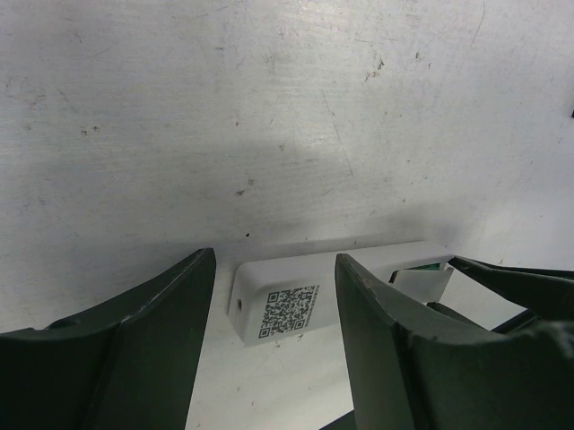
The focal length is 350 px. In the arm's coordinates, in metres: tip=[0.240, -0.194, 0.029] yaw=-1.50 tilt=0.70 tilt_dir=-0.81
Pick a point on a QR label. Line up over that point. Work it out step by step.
QR label: pixel (290, 306)
Going straight down, the gripper lands at: (254, 242)
Error right in the image ≈ 0.007 m
Error up in the image ≈ -0.027 m
Image right, in the arm's axes = (cos(yaw), sin(yaw)) = (cos(-1.50), sin(-1.50)) = (0.071, -0.997)
Image up, in the arm's axes = (-sin(yaw), cos(yaw)) = (0.997, 0.071)
Move = error right × image right + error up × image up = 0.007 × (0.071, -0.997) + (-0.027) × (0.997, 0.071) = (-0.026, -0.009) m
Goal = tip + move = (0.240, -0.194) + (-0.026, -0.009) = (0.214, -0.203) m
Length of the move = √((-0.026)² + (-0.009)²) = 0.028 m
Lined up before moving (within 0.02 m)? 0.028 ≥ 0.02, so no
